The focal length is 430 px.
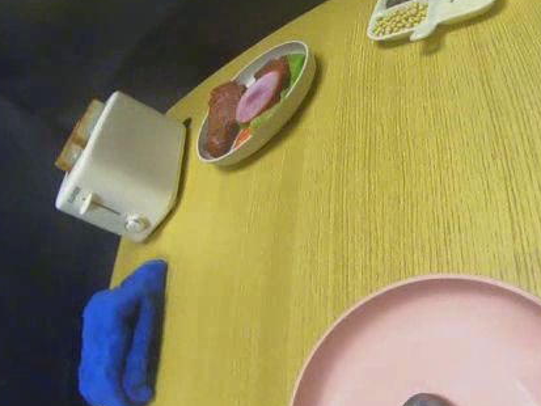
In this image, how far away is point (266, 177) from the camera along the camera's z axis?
435 mm

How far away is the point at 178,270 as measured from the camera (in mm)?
481

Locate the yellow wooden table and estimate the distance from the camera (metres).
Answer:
[512, 146], 0.240 metres

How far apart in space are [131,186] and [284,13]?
429mm

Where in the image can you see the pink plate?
(540, 371)

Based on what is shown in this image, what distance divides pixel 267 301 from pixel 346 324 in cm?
11.2

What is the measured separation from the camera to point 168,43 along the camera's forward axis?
0.80m

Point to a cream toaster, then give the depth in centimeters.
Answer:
(121, 163), 54.5 centimeters

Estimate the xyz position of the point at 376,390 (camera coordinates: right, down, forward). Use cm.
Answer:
(5.5, 12.0, 21.2)

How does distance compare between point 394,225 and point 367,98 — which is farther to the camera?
point 367,98

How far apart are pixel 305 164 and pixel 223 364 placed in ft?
0.70

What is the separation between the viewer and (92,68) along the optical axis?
2.847 ft

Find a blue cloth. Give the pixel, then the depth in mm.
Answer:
(121,335), 432 mm

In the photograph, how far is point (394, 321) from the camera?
0.728ft

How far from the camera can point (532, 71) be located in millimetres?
265

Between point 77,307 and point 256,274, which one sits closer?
point 256,274

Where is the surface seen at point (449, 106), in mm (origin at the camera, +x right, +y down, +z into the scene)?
(130, -90, 304)

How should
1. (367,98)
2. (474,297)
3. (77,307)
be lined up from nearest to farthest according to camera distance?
(474,297) < (367,98) < (77,307)

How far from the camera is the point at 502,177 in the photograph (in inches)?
9.17

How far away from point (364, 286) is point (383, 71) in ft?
0.84

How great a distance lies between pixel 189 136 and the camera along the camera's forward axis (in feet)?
2.33
